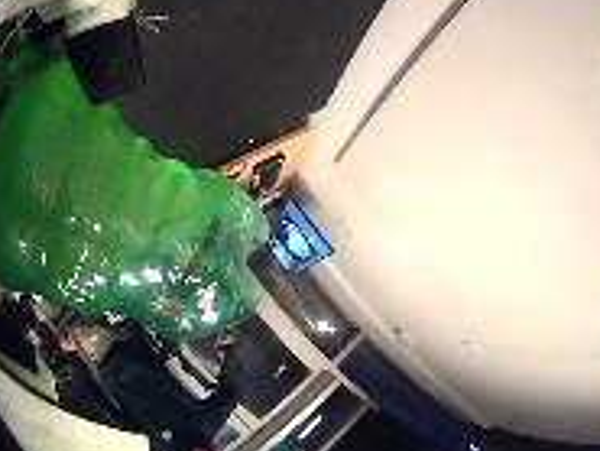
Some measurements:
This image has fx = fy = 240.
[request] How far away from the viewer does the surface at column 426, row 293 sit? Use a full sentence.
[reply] The camera's distance to the surface at column 426, row 293 comes out to 98.9 cm.
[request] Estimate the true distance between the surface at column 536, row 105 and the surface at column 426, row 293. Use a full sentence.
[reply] The surface at column 536, row 105 and the surface at column 426, row 293 sit about 89.7 cm from each other.
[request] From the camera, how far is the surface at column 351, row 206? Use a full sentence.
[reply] The camera's distance to the surface at column 351, row 206 comes out to 104.5 cm.
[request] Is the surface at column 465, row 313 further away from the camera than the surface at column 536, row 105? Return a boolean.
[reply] true
